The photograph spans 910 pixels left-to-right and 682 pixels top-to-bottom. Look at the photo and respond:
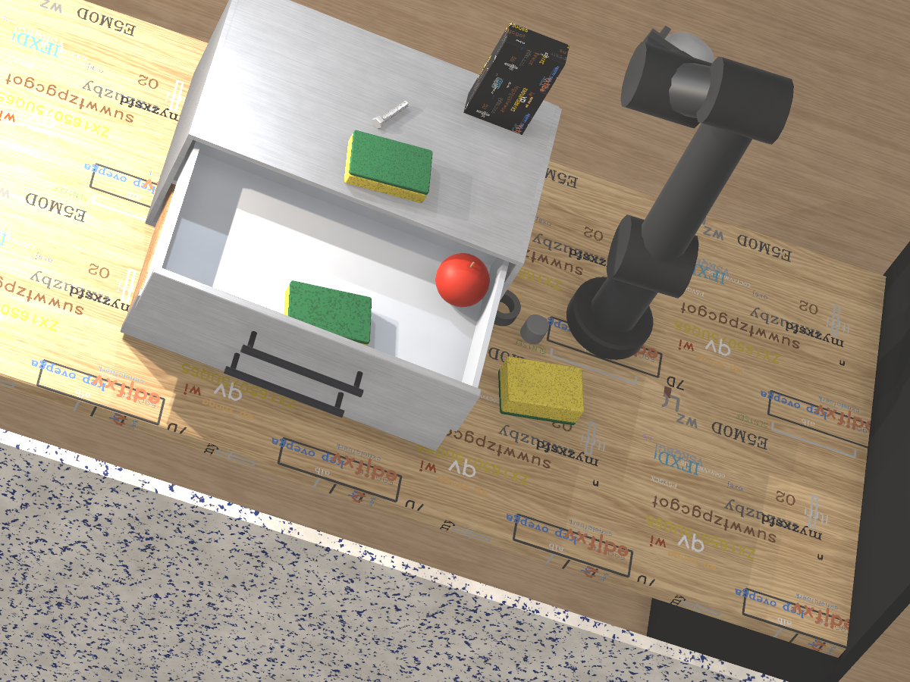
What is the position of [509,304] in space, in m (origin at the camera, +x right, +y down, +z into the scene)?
(0.077, -0.052, 5.362)

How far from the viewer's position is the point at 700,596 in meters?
5.217

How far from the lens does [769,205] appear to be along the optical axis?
269.98 inches

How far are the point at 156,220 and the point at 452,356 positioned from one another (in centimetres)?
45.5

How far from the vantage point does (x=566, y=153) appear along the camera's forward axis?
6763 mm

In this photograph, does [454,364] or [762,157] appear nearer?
[454,364]

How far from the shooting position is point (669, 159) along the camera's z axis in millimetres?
6836

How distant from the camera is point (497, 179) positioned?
17.054 feet

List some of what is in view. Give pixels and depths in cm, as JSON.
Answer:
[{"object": "bolt", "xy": [389, 114], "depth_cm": 517.8}]

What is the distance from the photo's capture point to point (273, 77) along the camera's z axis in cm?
516.1

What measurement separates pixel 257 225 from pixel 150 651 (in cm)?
59.3

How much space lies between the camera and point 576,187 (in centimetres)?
552.6

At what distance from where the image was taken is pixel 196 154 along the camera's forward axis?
200.15 inches

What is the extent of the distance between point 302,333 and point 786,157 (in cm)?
213.6

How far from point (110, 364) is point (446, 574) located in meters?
0.551

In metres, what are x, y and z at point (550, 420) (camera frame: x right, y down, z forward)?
(0.133, 0.111, 5.285)

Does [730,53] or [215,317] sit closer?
[215,317]
